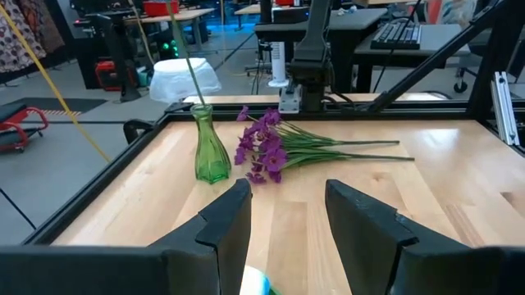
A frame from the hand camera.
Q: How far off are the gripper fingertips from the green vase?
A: 34.6 cm away.
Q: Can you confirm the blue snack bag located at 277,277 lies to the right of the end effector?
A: This image doesn't seem to have a blue snack bag in it.
